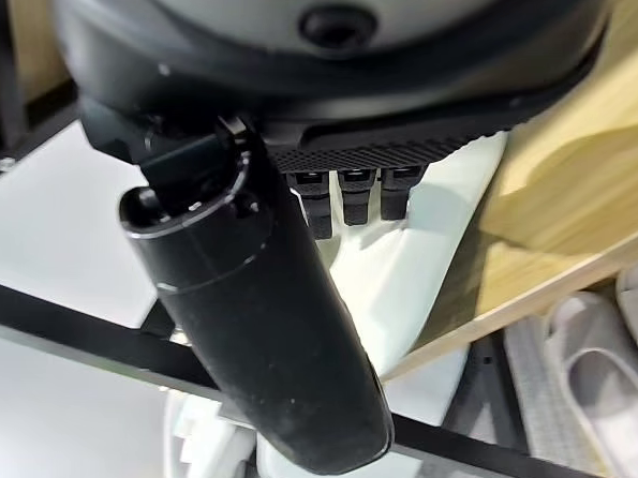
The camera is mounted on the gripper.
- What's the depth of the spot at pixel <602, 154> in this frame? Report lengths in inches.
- 6.5 in.
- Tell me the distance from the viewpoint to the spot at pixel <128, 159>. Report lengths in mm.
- 57 mm.
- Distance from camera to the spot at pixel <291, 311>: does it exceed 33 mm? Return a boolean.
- True
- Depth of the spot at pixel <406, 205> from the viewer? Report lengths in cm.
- 16.4 cm.
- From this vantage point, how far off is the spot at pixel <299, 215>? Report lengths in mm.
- 70 mm.
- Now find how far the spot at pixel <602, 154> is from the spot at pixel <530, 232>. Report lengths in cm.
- 5.0 cm.
